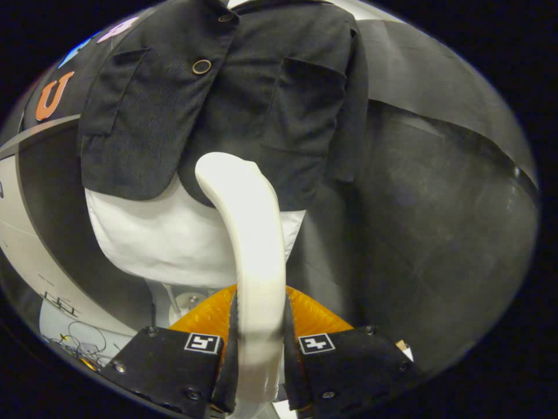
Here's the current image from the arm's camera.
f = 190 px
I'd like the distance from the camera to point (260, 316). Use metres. It's roughly 0.097 m from the lens.
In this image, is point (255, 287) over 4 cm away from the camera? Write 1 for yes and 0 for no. 1
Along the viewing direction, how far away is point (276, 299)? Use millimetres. Close to 105 mm.
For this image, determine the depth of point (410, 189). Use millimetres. Roughly 305 mm from the viewpoint.
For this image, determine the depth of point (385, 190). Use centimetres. Close to 35.5 cm.
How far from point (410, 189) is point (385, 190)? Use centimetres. About 6.1 cm apart.
